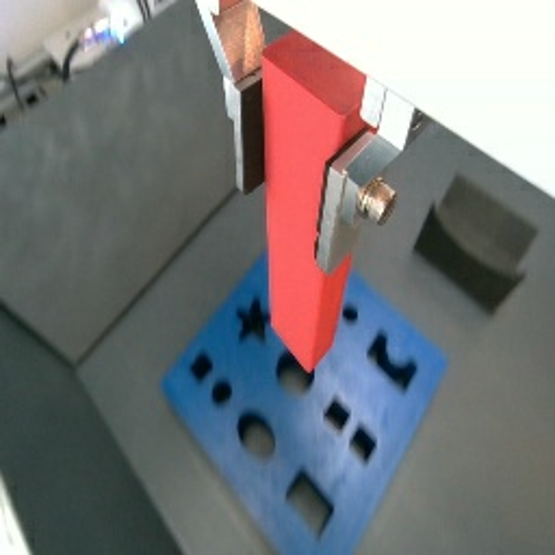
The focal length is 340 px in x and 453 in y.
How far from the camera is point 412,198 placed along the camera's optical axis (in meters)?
0.520

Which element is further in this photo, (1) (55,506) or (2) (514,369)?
(2) (514,369)

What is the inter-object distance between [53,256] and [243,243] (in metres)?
0.244

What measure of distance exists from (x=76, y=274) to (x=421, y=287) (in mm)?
452

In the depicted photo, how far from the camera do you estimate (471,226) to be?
487mm

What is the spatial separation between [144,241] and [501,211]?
495 mm

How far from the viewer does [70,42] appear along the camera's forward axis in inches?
27.83

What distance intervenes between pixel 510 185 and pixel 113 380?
2.018ft

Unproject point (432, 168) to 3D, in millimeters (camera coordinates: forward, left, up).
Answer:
(541, -259, 135)

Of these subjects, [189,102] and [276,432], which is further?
[189,102]

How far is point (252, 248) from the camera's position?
49.7 cm

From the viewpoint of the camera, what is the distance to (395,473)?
0.376 m

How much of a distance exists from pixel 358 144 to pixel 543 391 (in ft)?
1.430

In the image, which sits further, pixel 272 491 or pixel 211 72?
pixel 211 72

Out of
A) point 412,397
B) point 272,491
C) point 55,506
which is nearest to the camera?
point 55,506

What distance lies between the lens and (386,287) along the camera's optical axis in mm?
464

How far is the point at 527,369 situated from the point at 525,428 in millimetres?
57

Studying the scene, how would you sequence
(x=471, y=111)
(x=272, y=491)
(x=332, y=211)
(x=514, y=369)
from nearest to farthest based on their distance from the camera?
(x=471, y=111), (x=332, y=211), (x=272, y=491), (x=514, y=369)

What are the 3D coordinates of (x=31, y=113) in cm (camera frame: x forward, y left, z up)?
(38.5, 27.4, 14.3)

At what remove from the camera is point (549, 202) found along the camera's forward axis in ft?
1.662

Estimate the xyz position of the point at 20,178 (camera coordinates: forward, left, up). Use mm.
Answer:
(386, 287, 87)

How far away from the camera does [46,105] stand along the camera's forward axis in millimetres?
391

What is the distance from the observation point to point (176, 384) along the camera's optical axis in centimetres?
37.3
